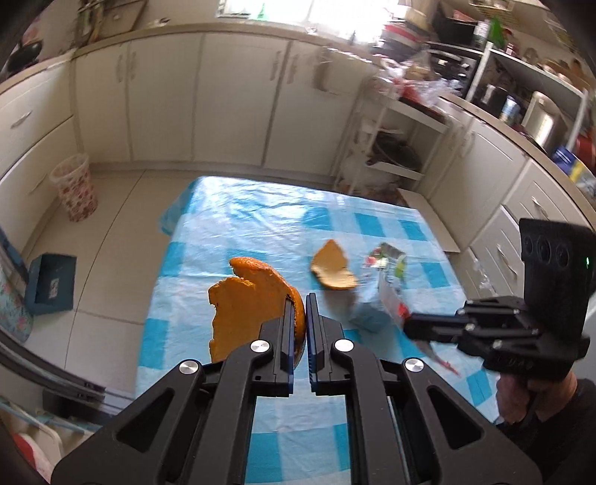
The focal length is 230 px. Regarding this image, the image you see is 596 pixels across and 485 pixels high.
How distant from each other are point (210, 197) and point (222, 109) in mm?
760

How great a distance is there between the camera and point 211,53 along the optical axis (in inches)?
26.05

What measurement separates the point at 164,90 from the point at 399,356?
3.941 ft

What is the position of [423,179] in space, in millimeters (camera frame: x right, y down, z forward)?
(633, -316, 993)

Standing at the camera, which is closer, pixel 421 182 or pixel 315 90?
pixel 315 90

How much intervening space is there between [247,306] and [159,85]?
3.601 ft

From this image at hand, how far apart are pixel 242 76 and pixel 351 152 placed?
0.610 m

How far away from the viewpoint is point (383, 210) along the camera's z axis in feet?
1.505

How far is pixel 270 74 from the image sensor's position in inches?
30.59

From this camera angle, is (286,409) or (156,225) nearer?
(286,409)

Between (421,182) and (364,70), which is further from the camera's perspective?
(421,182)

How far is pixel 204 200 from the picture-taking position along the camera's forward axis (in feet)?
1.133

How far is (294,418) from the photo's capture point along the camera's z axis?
17.3 centimetres

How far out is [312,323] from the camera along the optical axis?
0.096 m

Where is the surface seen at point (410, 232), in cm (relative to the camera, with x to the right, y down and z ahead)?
(23.3, -2.1, 43.0)

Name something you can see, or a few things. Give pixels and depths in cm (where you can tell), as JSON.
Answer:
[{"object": "peel", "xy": [250, 299], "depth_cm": 13.6}, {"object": "bin", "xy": [73, 188]}]

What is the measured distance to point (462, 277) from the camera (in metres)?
0.738

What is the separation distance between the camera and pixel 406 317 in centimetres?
14.6
